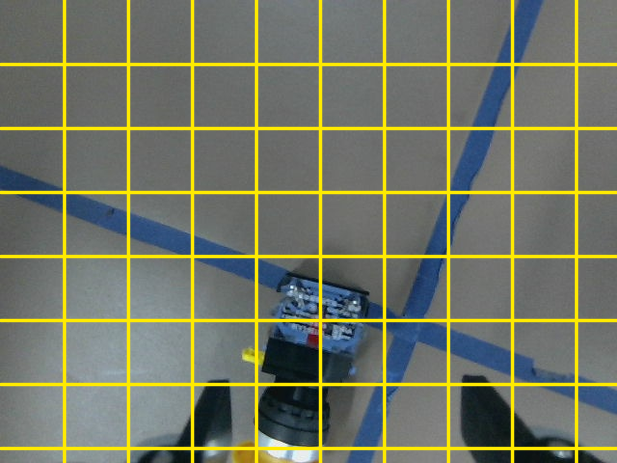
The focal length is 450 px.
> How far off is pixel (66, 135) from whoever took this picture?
Around 19.9 cm.
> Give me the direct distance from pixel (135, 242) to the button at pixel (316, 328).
Around 9.1 cm.
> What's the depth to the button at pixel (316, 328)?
Around 16.4 cm.
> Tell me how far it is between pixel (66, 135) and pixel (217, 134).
Around 6.8 cm.
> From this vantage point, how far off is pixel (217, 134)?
Around 19.7 cm.
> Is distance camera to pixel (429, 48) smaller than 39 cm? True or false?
True.
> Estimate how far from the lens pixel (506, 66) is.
Around 19.2 cm.
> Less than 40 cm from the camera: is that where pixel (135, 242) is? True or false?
True.
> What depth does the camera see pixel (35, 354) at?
Around 19.8 cm.
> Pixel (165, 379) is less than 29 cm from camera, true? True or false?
True.
